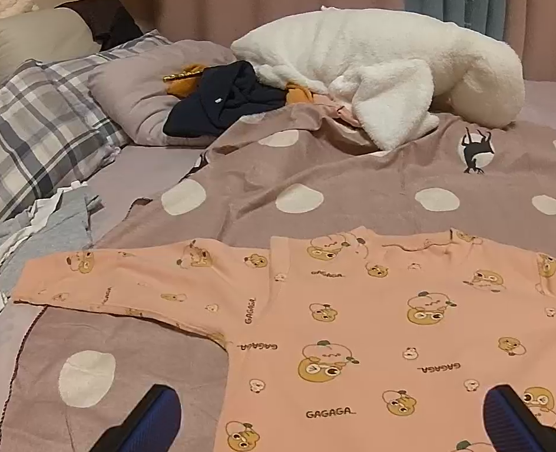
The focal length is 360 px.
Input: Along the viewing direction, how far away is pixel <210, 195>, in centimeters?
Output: 52.0
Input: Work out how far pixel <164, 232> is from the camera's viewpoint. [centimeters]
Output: 46.2
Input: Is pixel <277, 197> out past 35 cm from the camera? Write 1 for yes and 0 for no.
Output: 1
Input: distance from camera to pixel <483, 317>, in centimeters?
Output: 28.0
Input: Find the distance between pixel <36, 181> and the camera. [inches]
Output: 21.3
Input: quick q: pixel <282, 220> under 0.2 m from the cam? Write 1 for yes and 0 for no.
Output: 0
